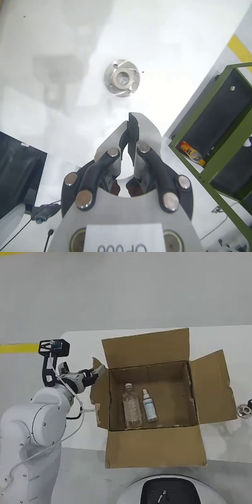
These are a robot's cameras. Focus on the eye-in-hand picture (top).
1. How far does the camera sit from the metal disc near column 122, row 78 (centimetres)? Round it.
17 centimetres, roughly.
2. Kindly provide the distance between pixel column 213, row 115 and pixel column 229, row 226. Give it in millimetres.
Somewhere around 1958 millimetres.
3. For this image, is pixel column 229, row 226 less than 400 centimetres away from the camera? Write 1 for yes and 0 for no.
1
